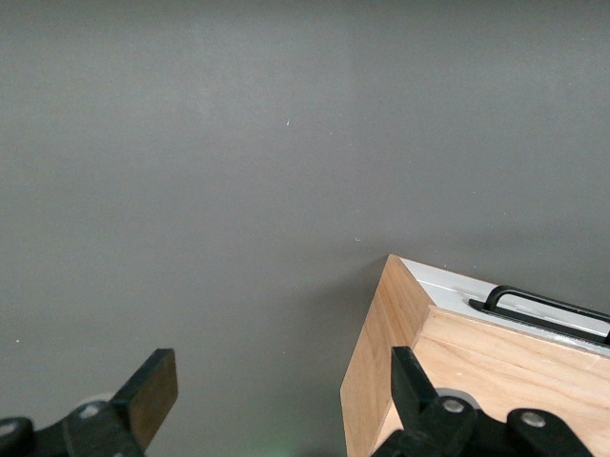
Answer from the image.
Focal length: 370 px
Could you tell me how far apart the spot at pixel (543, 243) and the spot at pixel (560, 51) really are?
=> 27.9 centimetres
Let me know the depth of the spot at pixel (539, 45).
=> 51.4 centimetres
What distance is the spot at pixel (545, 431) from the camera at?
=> 9.2 centimetres
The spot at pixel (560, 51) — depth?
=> 51.5 centimetres
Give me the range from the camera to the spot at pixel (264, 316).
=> 61.0 centimetres
